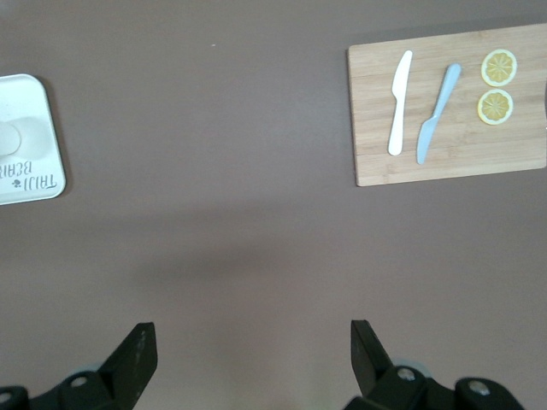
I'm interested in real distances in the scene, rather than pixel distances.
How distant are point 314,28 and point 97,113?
410 millimetres

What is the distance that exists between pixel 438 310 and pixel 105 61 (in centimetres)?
76.2

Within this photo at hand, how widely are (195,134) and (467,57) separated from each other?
485mm

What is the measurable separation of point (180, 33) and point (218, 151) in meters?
0.210

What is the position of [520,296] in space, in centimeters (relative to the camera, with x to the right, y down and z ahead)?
(46.5, 17.2, 62.3)

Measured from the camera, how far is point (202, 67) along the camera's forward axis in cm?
57.3

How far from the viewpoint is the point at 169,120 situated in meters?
0.588

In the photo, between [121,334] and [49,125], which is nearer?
[49,125]

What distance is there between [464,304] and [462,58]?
0.446m

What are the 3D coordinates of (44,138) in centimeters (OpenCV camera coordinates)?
(-42.0, -12.3, 59.5)

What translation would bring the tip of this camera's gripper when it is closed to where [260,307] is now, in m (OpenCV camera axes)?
(-0.019, 0.134, 0.473)

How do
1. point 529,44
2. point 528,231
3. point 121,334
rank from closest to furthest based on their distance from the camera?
point 529,44 < point 528,231 < point 121,334

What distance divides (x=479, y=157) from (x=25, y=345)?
3.089ft

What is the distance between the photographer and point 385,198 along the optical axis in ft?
1.971

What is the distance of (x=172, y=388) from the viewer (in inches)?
26.28

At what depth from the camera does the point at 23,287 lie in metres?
0.641

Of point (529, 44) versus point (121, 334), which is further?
point (121, 334)

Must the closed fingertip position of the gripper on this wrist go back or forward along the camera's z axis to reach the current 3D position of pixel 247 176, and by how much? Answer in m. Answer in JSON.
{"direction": "forward", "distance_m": 0.436}

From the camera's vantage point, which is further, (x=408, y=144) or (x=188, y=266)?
(x=188, y=266)

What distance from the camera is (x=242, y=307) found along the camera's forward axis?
0.638m

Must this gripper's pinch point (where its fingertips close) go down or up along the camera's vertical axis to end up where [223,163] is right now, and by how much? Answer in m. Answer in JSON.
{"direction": "up", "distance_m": 0.137}

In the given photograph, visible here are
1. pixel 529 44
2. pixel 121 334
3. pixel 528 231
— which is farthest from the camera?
pixel 121 334

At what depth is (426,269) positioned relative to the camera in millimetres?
619

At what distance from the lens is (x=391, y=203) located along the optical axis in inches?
23.69

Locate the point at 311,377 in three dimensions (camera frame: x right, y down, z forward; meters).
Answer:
(0.072, 0.344, 0.658)

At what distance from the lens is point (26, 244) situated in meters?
0.628

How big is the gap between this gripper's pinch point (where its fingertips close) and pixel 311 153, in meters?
0.461
